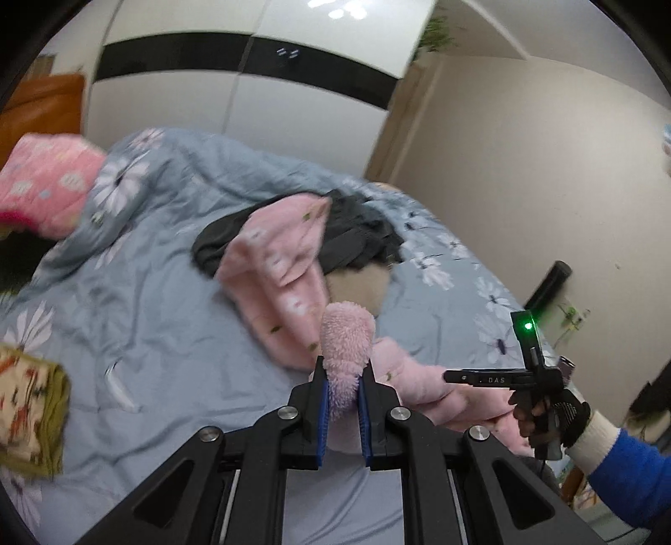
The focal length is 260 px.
Question: So how far away from us is point (x=470, y=281) in this picture?
Answer: approximately 81.2 centimetres

Question: Which is closer to where the photo was taken from, point (x=283, y=380) or point (x=201, y=253)?
Answer: point (x=283, y=380)

Question: depth check: point (x=485, y=258) beyond point (x=447, y=211)? True or false?
Answer: false

Question: what depth is point (x=419, y=107) at
Answer: approximately 259.4 centimetres

Question: i need the depth for point (x=133, y=351)
Answer: approximately 30.1 centimetres

Question: How far is it from point (x=283, y=380) over to point (x=485, y=258)?
Answer: approximately 215.3 centimetres

Question: Now find how far point (x=419, y=107) is from point (x=447, y=211).
Answer: approximately 160.3 centimetres

